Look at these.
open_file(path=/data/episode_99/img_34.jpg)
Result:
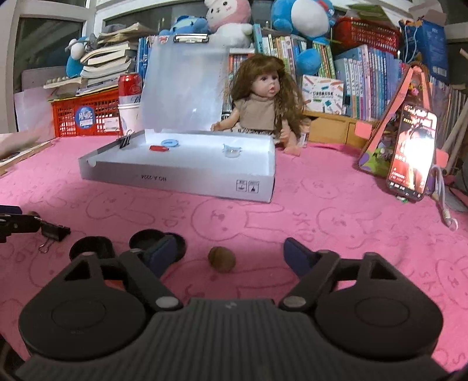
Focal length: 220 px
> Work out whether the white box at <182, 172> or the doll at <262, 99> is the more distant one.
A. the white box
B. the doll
B.
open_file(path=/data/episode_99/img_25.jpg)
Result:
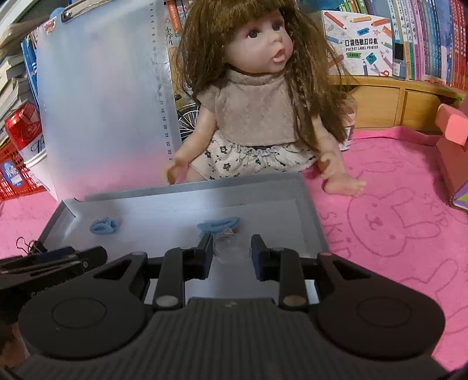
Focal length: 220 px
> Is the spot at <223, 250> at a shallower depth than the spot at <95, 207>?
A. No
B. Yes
B.
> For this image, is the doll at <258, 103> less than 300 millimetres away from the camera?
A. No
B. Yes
B.
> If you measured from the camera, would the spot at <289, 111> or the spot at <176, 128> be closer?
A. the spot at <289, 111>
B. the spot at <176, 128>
A.
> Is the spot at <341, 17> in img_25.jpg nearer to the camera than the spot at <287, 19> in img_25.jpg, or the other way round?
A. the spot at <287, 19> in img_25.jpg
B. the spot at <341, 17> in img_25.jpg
A.
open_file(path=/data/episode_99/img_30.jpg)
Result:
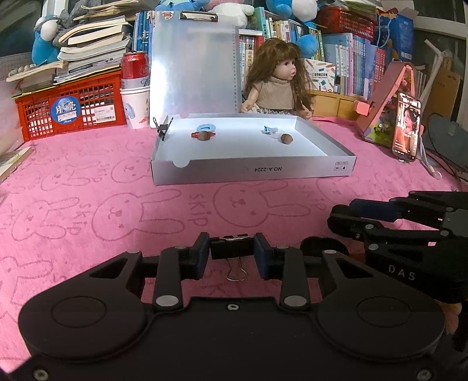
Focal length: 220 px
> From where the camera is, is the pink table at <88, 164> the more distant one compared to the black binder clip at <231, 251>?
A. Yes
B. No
A.
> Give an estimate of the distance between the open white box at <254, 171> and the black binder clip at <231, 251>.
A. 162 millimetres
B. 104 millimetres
A.
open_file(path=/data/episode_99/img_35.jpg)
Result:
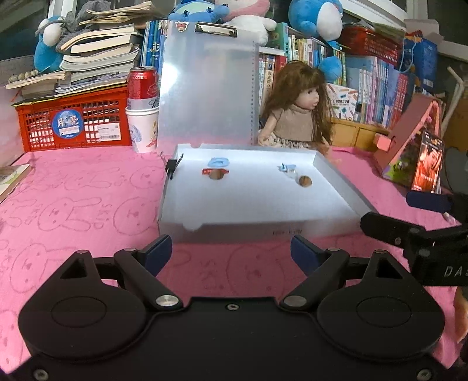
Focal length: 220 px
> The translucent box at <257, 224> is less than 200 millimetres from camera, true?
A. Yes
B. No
B.
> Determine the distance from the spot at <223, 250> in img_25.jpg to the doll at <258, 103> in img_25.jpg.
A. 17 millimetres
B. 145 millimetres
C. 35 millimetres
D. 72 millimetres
B.
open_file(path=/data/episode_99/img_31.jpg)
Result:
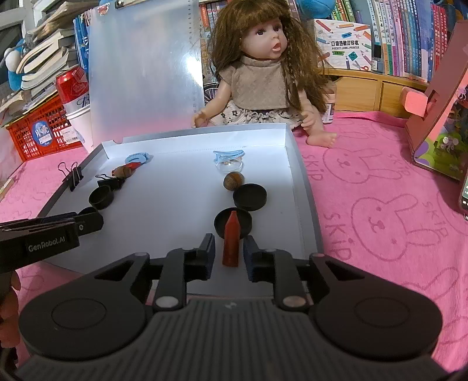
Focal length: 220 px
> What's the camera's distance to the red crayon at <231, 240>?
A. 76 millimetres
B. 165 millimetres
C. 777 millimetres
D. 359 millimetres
B.
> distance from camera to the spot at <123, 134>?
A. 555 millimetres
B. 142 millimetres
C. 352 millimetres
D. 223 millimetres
C.
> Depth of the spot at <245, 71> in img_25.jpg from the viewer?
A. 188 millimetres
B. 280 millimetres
A.
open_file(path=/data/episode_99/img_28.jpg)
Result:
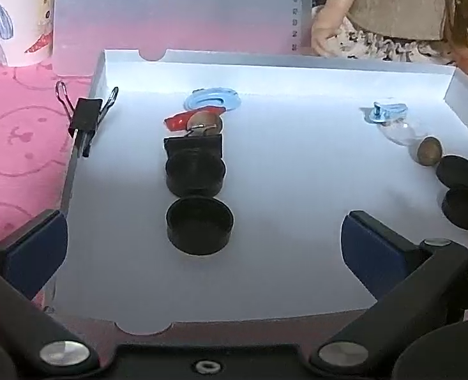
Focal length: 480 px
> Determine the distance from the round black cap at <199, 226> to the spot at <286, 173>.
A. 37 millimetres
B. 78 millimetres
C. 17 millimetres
B.
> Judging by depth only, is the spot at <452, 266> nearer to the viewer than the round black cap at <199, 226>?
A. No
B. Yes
B.
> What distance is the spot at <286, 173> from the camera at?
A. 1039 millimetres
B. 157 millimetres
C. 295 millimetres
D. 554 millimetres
C.
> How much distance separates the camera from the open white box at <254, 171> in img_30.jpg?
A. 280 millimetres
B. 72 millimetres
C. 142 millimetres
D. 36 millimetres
A.
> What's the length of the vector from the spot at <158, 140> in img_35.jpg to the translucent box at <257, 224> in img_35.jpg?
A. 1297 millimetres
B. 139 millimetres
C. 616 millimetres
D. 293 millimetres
D.
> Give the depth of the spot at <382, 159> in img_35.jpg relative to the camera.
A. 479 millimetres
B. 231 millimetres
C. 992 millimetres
A.
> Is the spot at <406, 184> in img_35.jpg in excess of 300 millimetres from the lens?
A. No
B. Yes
B.
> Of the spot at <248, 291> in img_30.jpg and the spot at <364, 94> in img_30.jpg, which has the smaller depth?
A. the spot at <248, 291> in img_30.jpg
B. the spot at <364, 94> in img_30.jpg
A.
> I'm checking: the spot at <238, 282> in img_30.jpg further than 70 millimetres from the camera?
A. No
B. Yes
B.
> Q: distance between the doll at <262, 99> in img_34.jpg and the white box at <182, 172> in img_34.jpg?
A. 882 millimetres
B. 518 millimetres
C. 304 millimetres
C.
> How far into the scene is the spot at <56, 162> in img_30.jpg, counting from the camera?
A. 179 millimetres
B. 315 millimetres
B.
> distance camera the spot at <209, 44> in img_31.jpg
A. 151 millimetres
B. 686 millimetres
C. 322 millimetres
C.
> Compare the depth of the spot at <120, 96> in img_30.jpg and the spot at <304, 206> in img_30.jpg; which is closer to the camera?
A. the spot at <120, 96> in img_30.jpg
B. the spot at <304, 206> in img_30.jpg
B.
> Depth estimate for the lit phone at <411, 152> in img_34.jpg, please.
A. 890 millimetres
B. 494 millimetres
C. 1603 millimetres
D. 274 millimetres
D.
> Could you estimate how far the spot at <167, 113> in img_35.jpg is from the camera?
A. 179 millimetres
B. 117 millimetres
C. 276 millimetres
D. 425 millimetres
D.
